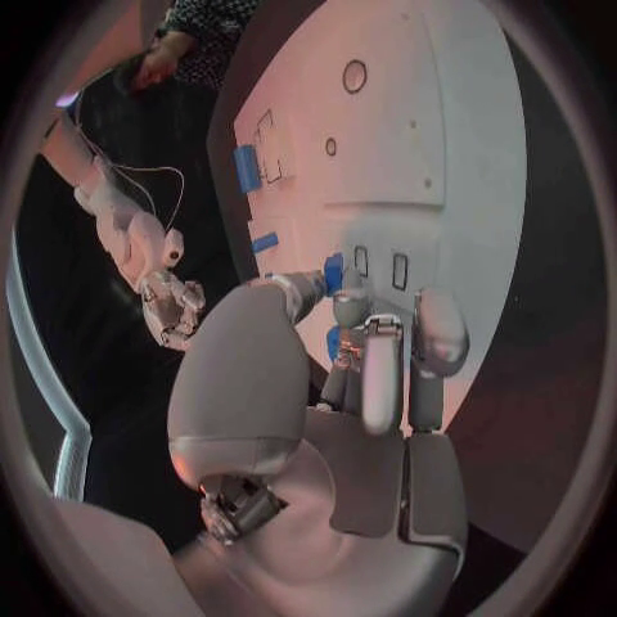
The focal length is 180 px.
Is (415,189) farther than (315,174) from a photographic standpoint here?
No

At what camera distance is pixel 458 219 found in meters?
0.08

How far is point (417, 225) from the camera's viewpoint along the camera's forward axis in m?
0.10

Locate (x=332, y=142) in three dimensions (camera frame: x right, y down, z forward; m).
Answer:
(0.018, -0.110, 0.118)

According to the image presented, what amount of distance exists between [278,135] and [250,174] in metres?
0.09

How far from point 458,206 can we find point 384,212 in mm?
53

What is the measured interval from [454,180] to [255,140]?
0.794 feet

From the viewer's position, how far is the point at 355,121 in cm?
9.6

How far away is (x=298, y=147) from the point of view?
151mm

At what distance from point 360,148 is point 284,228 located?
5.87 inches

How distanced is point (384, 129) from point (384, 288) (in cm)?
9.7

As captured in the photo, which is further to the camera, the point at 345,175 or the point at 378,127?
the point at 345,175

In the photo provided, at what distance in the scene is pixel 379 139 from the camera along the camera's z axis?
0.09 metres

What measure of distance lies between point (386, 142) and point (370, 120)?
0.02 metres

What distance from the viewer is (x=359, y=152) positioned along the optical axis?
0.10m

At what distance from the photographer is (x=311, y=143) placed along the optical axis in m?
0.14

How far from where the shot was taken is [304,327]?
1.015 feet

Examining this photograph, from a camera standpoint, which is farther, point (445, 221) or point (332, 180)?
point (332, 180)

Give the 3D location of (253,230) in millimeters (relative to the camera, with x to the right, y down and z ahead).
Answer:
(-112, -123, 322)

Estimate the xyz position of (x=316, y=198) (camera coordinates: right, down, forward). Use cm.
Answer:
(0.6, -8.9, 16.4)

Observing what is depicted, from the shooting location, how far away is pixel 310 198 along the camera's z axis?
0.17 meters
